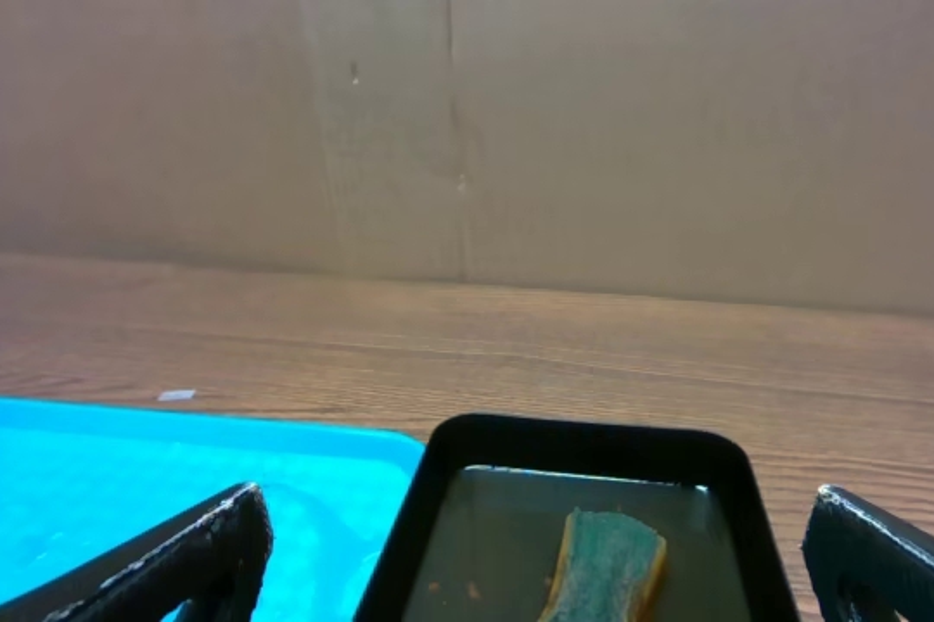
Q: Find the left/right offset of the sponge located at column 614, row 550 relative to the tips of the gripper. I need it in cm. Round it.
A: right by 4 cm
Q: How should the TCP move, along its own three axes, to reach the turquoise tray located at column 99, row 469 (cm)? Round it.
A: left by 29 cm, down by 18 cm and forward by 22 cm
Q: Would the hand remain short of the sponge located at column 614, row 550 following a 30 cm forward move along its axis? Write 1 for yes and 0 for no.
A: 0
